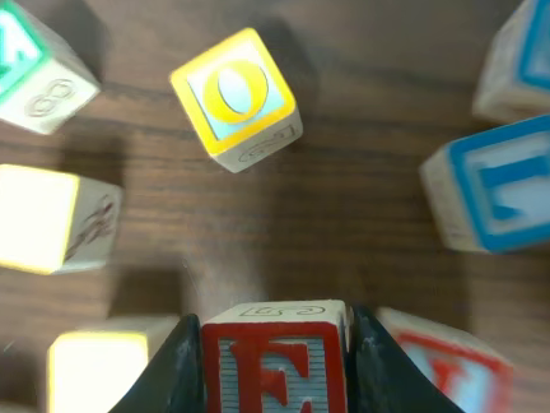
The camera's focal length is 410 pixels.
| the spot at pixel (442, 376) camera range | 4in. |
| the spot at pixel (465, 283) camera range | 5in. |
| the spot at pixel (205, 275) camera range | 6in. |
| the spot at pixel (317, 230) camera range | 6in. |
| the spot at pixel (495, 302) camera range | 5in. |
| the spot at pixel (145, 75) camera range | 6in. |
